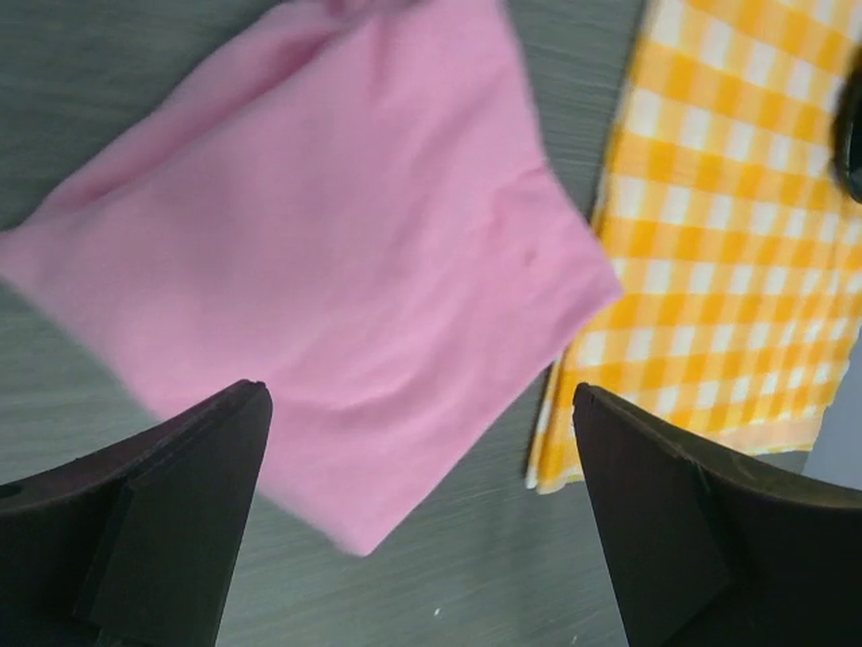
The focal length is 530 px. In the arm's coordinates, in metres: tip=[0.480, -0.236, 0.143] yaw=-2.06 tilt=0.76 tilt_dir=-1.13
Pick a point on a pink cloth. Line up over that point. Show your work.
Pink cloth: pixel (337, 223)
Going straight down, the gripper lands at: (308, 310)
Gap right in the picture ≈ 0.017 m
Gap up in the picture ≈ 0.036 m
Picture right, in the arm's axes = (cos(yaw), sin(yaw)) = (cos(-2.06), sin(-2.06)) = (-0.470, -0.883)
Picture up, in the arm's axes = (-sin(yaw), cos(yaw)) = (0.883, -0.470)
Move = gap right × picture right + gap up × picture up = 0.017 × (-0.470, -0.883) + 0.036 × (0.883, -0.470) = (0.024, -0.032) m
Target = tip + move = (0.480, -0.236) + (0.024, -0.032) = (0.504, -0.268) m
Distance to move = √(0.024² + (-0.032)²) = 0.040 m
Lined up already (within 0.02 m)? 0.040 ≥ 0.02, so no
